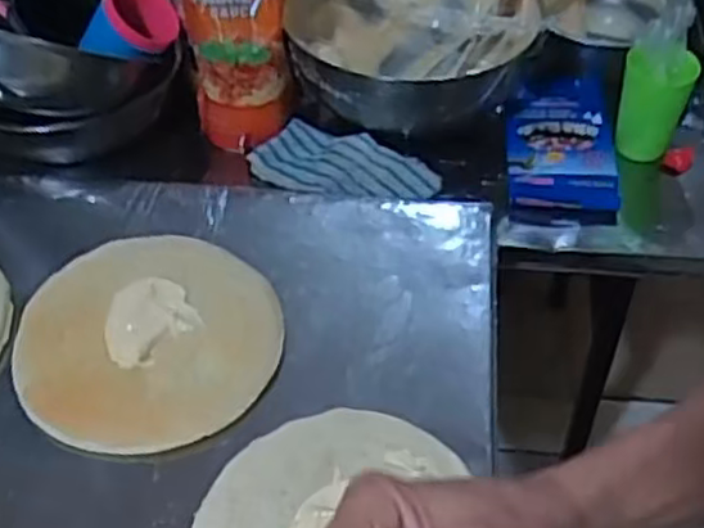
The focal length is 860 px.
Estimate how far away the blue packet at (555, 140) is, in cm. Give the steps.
Endpoints: (566, 77), (566, 219)
Physical size ~ 15.8 cm
Size in the image = 219 - 77 = 142 px
Distance = focal length * physical size / size in the image = 860 * 15.8 / 142 = 95.7 cm
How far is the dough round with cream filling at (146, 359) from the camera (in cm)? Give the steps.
Endpoints: (13, 345), (285, 345)
Physical size ~ 21.4 cm
Size in the image = 285 - 13 = 272 px
Distance = focal length * physical size / size in the image = 860 * 21.4 / 272 = 67.7 cm
